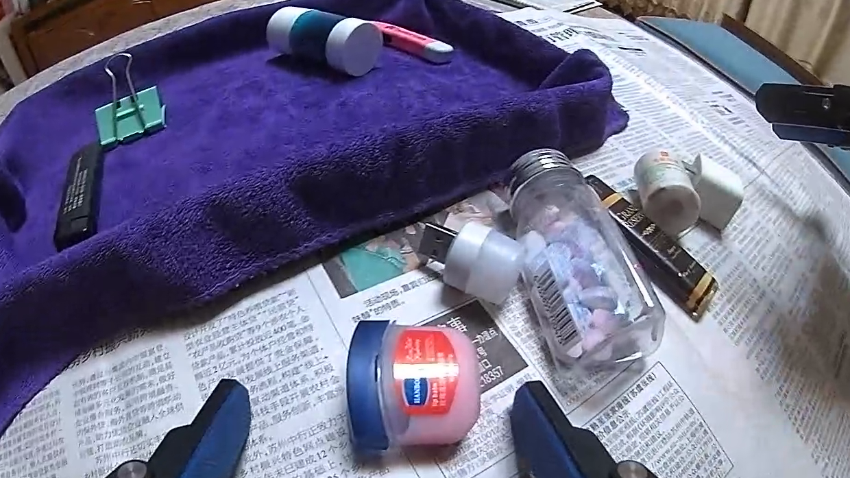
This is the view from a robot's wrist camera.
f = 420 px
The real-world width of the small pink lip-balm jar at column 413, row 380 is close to 34mm.
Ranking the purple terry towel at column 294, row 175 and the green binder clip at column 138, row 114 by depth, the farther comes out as the green binder clip.
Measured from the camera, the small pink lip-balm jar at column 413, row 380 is 104mm away.
